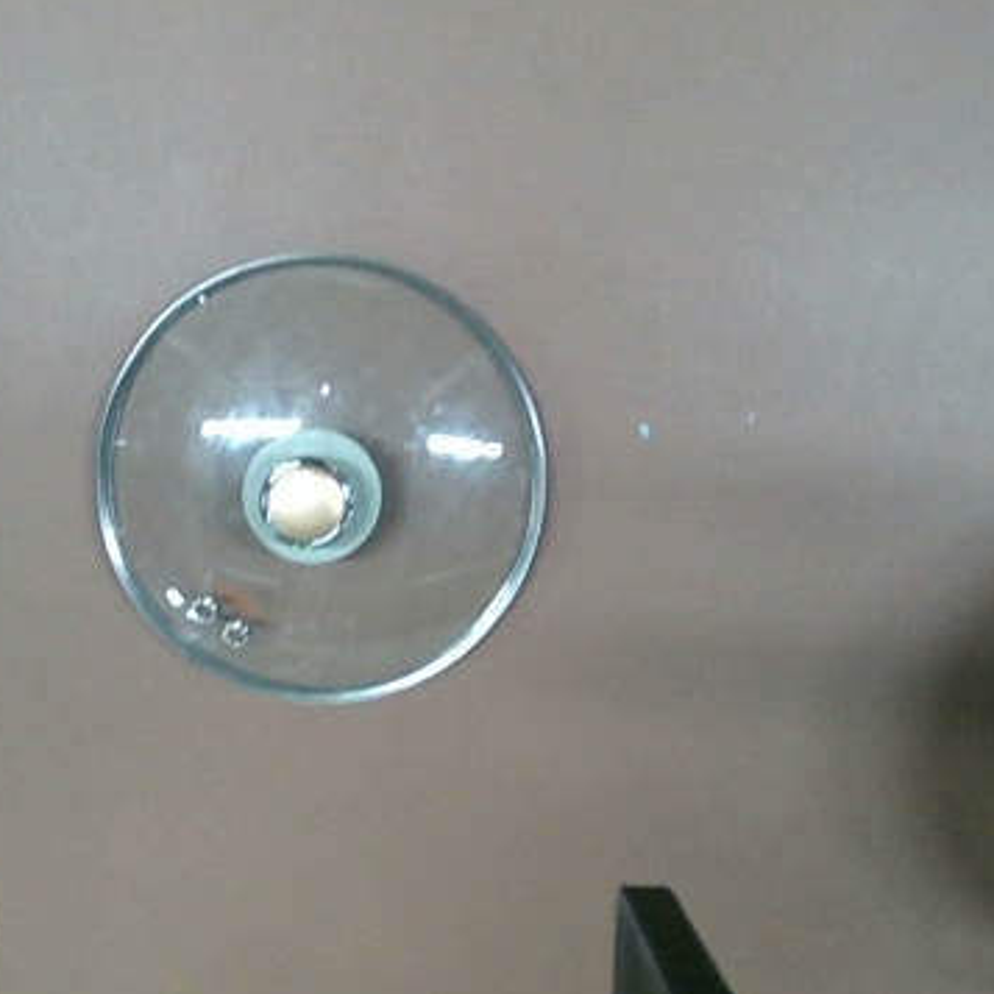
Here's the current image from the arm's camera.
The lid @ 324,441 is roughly 0.238 m across.
